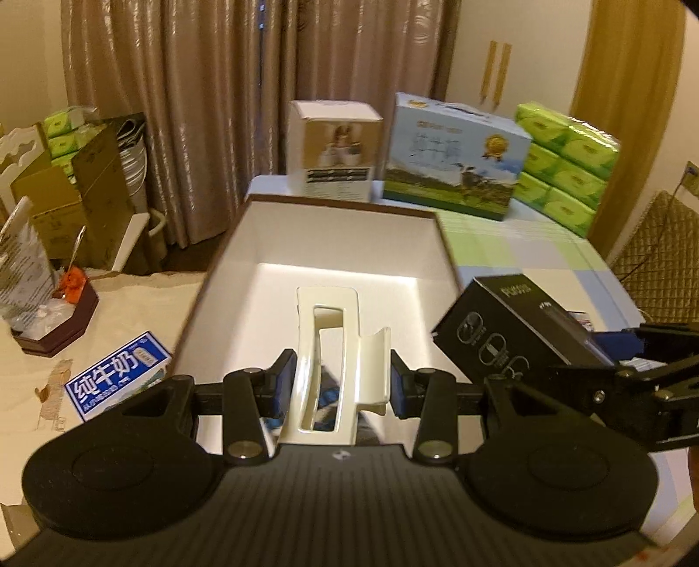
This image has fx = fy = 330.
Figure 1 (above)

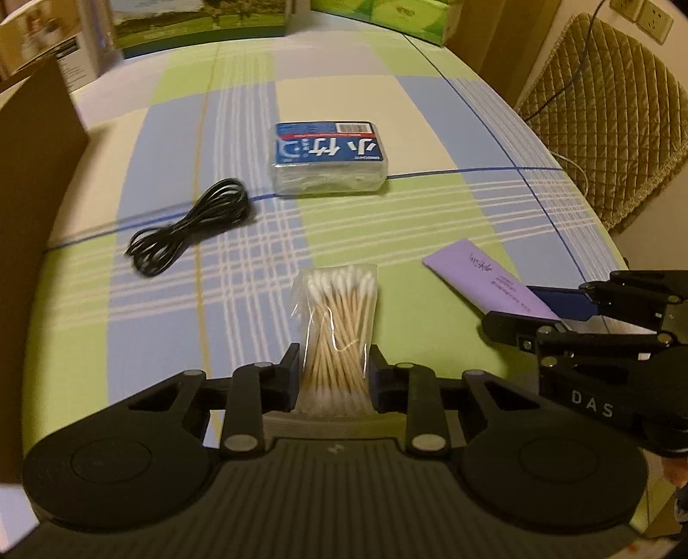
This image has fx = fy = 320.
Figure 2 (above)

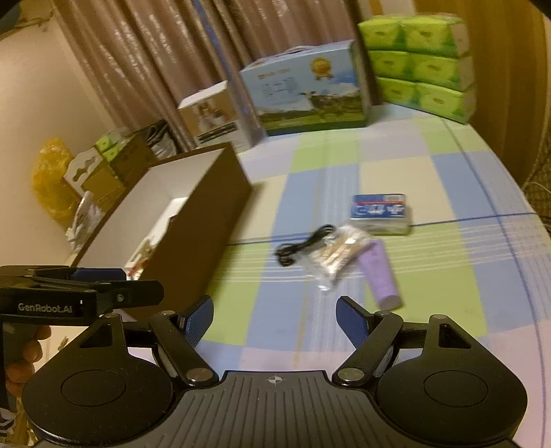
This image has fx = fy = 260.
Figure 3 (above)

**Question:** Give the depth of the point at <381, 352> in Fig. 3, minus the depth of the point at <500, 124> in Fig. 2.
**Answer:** -24 cm.

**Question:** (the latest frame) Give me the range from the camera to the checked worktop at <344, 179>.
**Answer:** 44 cm.

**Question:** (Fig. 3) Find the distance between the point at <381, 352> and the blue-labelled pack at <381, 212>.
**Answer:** 29 cm.

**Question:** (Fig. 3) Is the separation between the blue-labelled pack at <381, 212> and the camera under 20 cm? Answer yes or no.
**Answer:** No.

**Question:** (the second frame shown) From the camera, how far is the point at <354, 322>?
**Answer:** 14 cm.

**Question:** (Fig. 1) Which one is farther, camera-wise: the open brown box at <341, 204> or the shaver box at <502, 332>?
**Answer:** The open brown box.

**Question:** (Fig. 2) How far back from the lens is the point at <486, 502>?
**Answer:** 4 cm.

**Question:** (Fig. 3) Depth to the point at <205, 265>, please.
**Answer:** 38 cm.

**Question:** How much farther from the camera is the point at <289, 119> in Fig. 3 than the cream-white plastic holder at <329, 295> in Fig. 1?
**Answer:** 44 cm.

